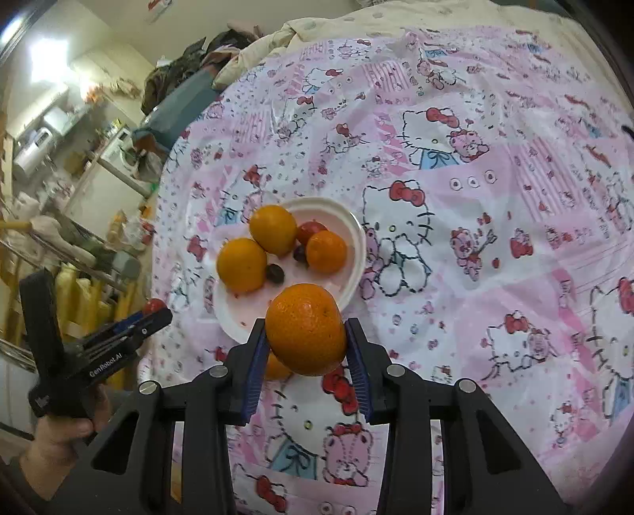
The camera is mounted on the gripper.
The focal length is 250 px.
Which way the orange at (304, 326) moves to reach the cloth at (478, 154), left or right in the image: right.
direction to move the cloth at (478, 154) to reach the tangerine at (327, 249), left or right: left
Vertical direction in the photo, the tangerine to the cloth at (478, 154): up.
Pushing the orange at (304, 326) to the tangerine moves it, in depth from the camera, farther
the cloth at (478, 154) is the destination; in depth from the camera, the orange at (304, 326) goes farther
